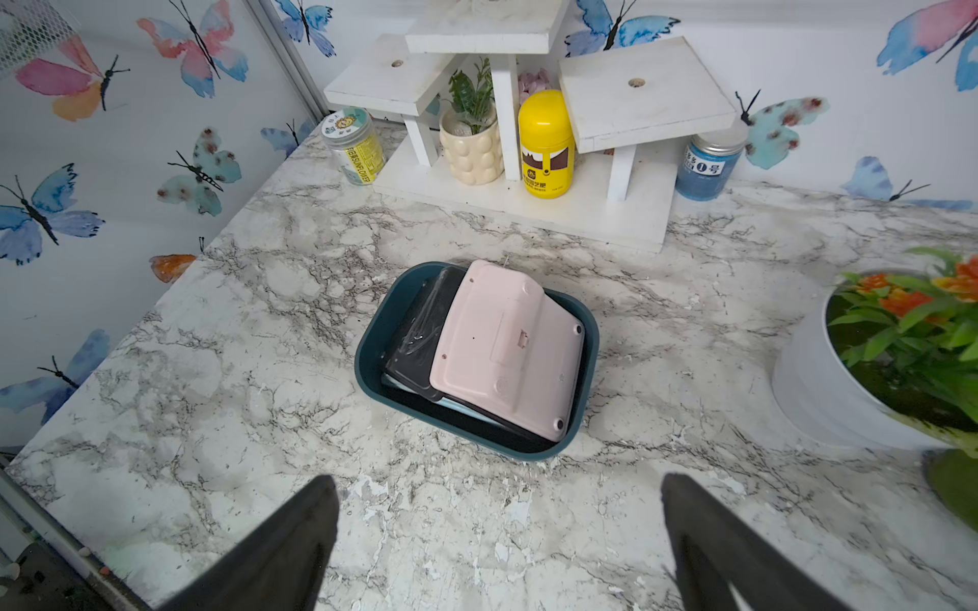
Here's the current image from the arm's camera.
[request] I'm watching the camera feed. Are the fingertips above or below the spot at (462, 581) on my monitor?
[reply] above
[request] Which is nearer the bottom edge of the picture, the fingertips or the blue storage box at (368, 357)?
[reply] the fingertips
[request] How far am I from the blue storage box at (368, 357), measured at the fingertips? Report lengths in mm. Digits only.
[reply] 314
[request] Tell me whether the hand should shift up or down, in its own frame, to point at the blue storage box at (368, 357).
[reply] down
